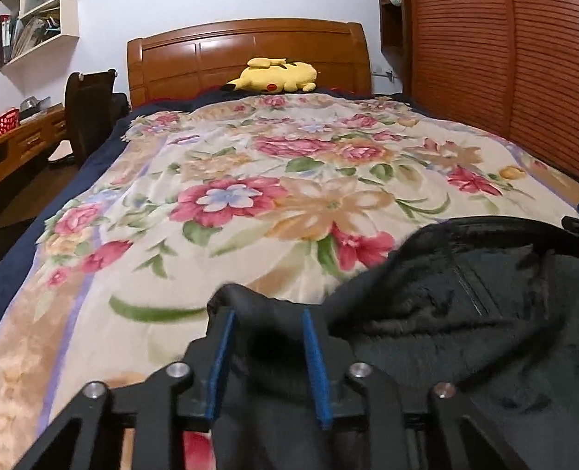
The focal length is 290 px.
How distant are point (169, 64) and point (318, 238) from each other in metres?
1.51

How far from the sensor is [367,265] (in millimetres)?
344

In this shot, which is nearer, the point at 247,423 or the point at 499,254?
the point at 247,423

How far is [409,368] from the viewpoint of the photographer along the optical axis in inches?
6.65

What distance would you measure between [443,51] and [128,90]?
1.75 meters

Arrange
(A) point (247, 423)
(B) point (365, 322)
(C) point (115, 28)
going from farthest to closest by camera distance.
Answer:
(C) point (115, 28), (B) point (365, 322), (A) point (247, 423)

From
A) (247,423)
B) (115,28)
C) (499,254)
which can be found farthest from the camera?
(115,28)

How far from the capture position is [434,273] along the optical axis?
0.25 meters

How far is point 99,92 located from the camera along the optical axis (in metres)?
0.88

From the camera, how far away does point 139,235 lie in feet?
1.35

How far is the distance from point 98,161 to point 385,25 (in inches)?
73.57

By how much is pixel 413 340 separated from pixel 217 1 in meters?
1.86

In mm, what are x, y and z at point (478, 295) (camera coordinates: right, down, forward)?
(178, 55, 221)

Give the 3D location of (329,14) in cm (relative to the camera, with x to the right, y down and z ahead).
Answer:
(28.1, -141.3, 140.3)

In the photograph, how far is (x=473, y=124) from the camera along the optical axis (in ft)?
3.28

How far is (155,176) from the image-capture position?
24.49 inches

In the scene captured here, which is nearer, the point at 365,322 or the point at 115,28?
the point at 365,322

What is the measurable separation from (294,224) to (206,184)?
0.24 meters

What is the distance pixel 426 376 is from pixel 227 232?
0.32 m

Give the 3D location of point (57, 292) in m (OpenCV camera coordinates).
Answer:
(-0.325, 0.080, 0.295)

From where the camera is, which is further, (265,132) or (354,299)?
(265,132)

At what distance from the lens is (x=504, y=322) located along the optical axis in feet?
0.61

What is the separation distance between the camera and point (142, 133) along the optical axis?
1016mm
